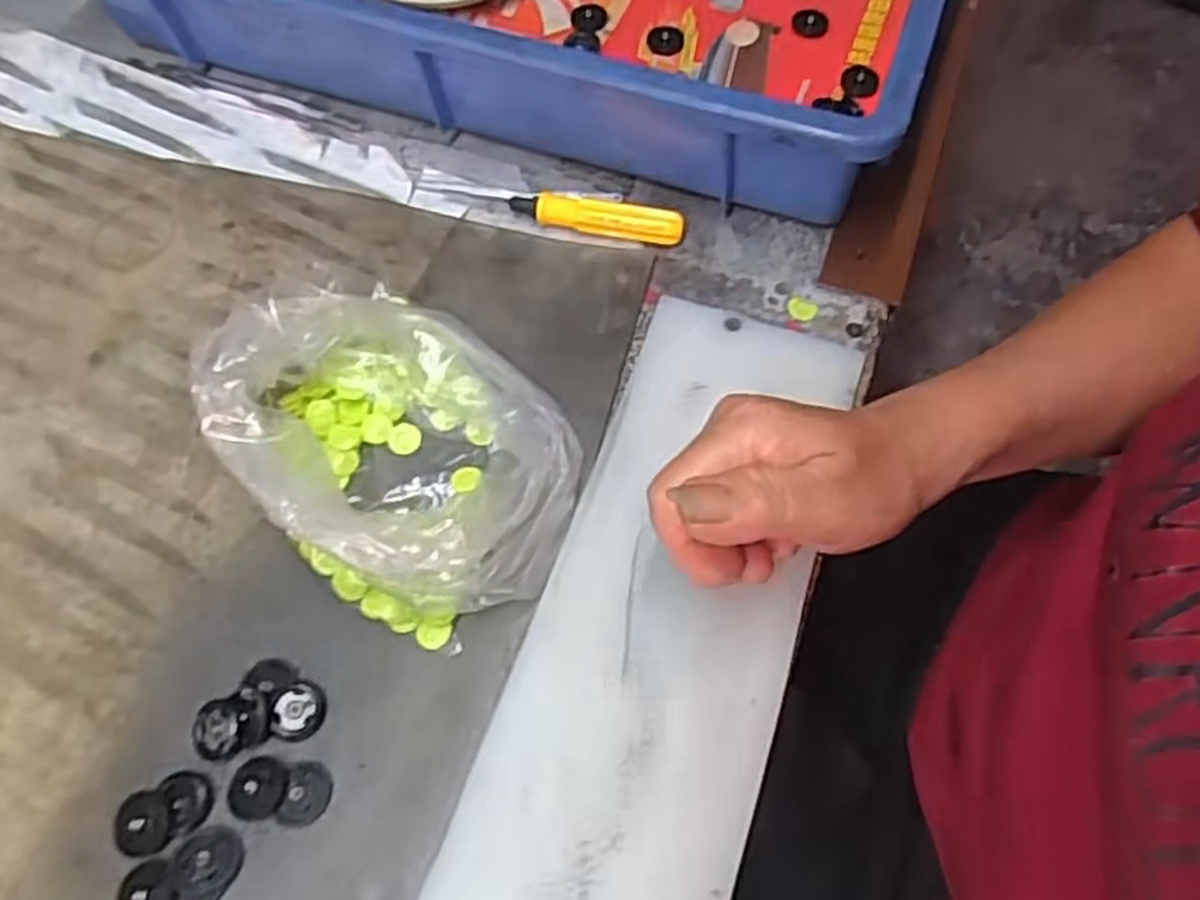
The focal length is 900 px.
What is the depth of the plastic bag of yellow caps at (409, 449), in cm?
34.5
